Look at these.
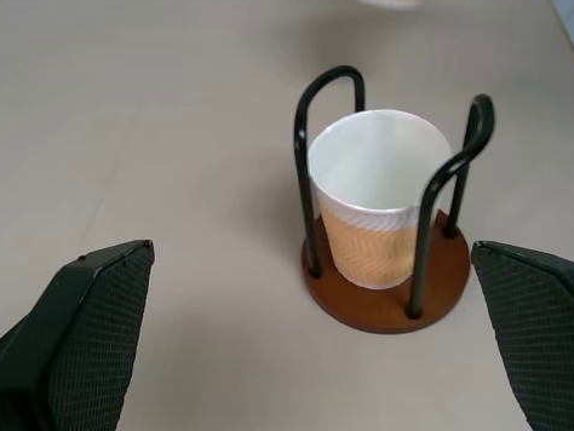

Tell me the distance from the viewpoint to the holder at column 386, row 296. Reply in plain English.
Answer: It's roughly 11.1 inches from the lens.
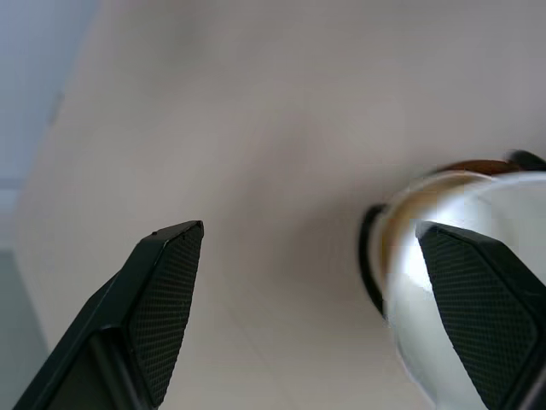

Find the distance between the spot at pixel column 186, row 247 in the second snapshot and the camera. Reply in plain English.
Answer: Approximately 3.4 inches.
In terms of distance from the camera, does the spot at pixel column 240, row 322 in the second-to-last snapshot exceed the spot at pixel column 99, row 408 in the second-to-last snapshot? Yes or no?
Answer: yes
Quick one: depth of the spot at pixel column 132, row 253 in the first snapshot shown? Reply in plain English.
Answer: It's about 3.6 inches away.
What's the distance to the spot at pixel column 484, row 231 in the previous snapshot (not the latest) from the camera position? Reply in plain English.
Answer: Roughly 12.4 inches.
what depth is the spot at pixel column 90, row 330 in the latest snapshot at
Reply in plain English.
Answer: Depth: 2.2 inches.
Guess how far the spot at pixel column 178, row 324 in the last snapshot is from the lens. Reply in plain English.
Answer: Somewhere near 3.2 inches.
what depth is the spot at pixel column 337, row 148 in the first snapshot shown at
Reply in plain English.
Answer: Estimated at 10.2 inches.
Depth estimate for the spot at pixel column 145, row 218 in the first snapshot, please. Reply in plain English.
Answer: Roughly 14.0 inches from the viewpoint.
